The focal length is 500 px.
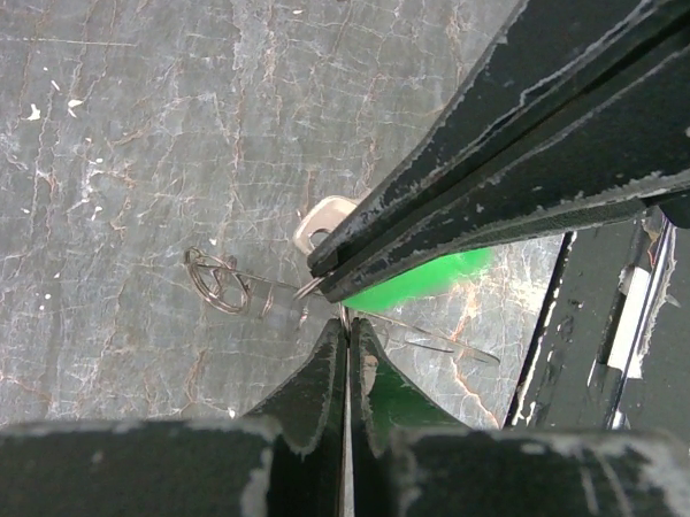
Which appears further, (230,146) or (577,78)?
(230,146)

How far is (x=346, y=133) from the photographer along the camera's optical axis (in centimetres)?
33.0

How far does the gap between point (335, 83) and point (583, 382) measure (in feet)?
0.835

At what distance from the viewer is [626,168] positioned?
0.217ft

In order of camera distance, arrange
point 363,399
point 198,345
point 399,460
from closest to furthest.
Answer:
point 399,460
point 363,399
point 198,345

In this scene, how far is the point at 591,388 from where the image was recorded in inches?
12.32

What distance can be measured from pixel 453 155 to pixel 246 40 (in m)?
0.299

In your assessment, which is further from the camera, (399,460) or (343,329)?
(343,329)

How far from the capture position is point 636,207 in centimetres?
11.4

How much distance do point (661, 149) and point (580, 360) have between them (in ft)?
0.943

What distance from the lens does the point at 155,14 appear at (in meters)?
0.335

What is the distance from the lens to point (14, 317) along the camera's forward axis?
0.980 feet

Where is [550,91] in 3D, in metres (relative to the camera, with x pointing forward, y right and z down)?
(0.069, 0.029, -0.023)

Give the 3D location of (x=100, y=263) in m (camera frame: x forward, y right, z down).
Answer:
(0.307, -0.150, 0.003)

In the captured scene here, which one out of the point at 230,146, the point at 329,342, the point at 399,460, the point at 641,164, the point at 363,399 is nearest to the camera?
the point at 399,460

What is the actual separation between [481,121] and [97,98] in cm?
31.7

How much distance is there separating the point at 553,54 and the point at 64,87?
340 millimetres

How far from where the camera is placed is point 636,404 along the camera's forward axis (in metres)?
0.310

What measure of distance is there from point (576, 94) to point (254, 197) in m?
0.267

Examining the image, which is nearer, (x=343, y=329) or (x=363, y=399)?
(x=363, y=399)

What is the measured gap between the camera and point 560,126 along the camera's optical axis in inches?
2.74

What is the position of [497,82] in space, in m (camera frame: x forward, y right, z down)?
(0.073, 0.022, -0.026)

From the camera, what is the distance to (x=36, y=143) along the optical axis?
316 millimetres
